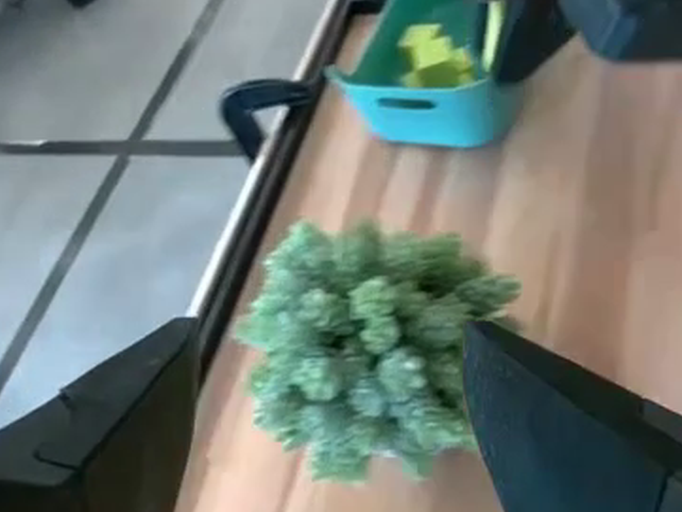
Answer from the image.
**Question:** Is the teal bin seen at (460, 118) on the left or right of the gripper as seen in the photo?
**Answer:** To line up with the teal bin seen at (460, 118), the gripper must shift right.

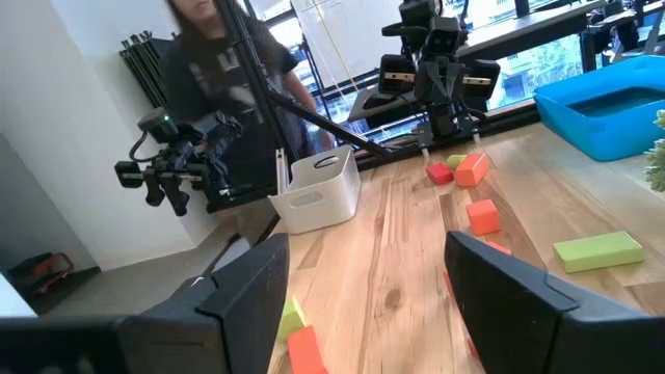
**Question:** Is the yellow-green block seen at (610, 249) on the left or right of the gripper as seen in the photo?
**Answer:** To line up with the yellow-green block seen at (610, 249), the gripper must shift right.

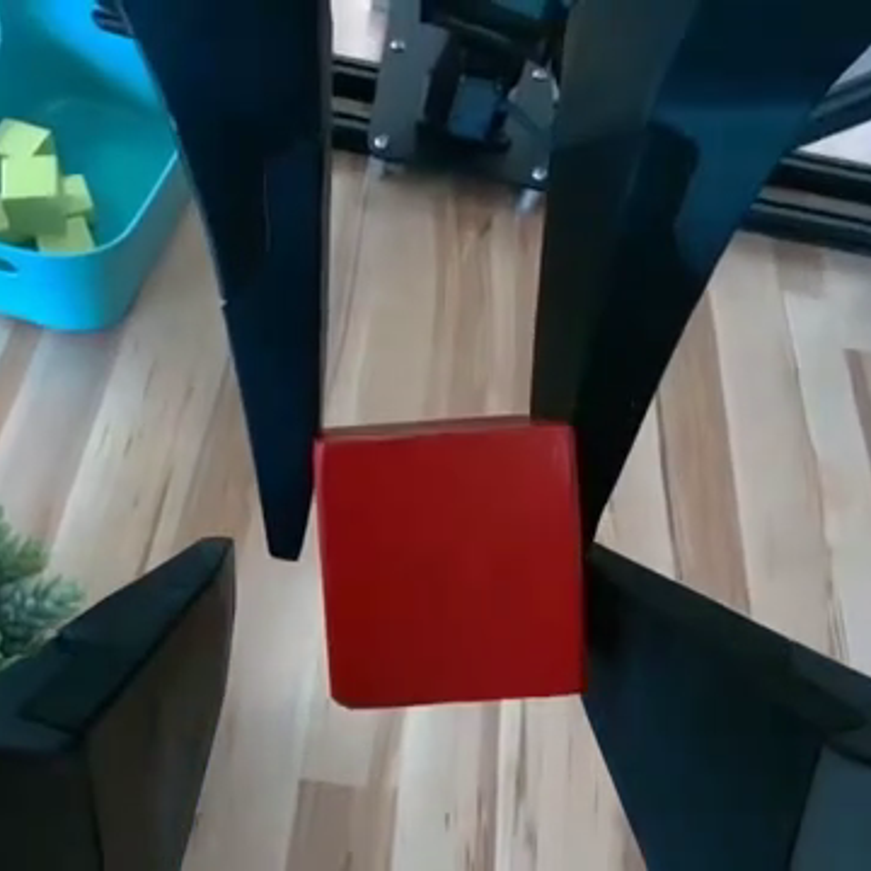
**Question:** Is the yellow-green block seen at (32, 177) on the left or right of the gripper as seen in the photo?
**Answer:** To line up with the yellow-green block seen at (32, 177), the gripper must shift left.

